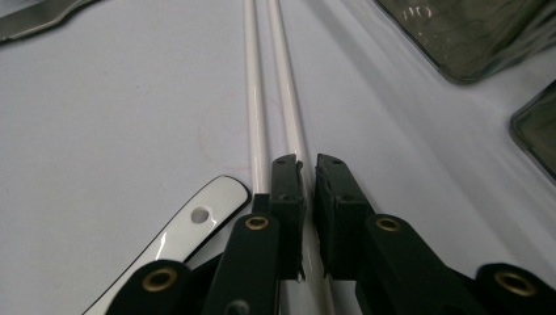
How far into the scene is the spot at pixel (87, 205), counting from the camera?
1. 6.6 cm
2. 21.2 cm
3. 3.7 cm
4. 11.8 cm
4. 11.8 cm
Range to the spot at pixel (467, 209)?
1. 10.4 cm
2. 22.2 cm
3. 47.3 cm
1. 10.4 cm
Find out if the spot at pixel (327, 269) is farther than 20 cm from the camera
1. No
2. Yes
1. No
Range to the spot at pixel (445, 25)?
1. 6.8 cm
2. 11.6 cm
2. 11.6 cm
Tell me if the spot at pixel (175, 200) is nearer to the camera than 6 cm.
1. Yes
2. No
2. No
